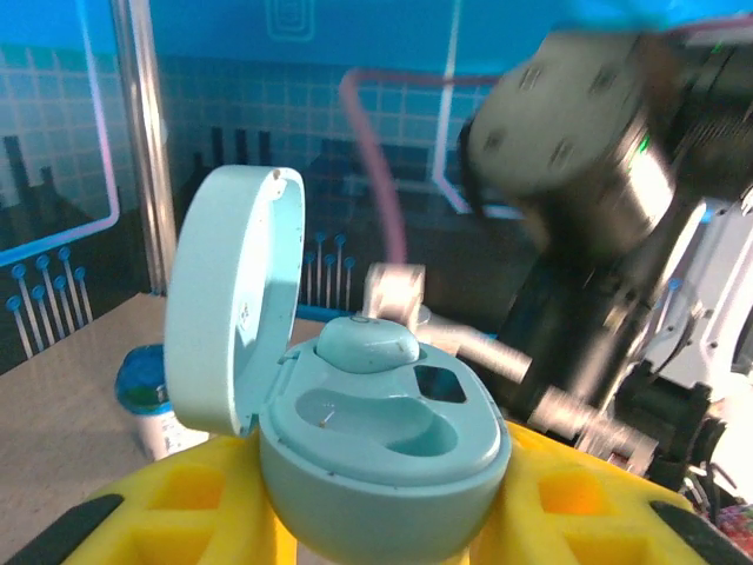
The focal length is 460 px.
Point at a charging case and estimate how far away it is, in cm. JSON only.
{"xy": [421, 432], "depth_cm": 6.8}
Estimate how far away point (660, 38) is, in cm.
15.2
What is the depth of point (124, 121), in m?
0.74
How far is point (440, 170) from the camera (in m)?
0.71
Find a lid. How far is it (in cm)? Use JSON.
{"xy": [237, 270], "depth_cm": 5.6}
